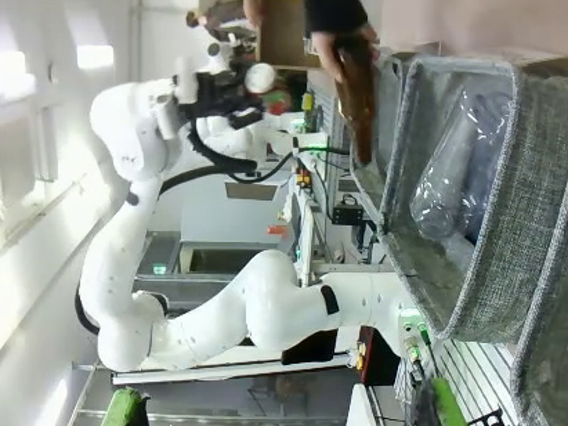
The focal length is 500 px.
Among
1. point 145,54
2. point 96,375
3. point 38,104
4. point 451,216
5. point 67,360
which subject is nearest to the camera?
point 451,216

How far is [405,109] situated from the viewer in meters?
0.585

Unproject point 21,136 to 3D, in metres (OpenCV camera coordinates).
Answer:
(-1.670, -0.523, 2.877)

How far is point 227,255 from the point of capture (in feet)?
16.495

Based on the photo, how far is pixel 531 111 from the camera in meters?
0.305

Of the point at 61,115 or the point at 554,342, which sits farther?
the point at 61,115

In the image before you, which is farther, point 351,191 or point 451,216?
point 351,191

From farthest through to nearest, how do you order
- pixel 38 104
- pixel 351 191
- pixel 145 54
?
pixel 145 54, pixel 38 104, pixel 351 191

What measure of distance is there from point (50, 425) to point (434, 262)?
10.844 ft

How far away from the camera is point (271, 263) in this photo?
0.953 metres

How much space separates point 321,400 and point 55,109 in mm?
3101

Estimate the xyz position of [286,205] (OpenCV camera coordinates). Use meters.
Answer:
(0.018, -0.049, 3.179)

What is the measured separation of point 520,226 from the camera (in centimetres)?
32.7

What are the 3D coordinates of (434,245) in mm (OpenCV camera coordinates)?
(182, 37, 584)

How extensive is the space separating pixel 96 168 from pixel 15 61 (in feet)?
5.038

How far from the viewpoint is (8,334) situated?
2.607 m

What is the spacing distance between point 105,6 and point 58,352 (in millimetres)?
3099

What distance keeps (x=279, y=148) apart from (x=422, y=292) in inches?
77.58

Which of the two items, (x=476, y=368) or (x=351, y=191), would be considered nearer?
(x=476, y=368)

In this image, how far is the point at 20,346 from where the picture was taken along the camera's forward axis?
2734 mm

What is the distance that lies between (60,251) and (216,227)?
183.4cm

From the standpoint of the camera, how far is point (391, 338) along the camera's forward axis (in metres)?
0.997

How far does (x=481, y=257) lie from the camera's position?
13.17 inches
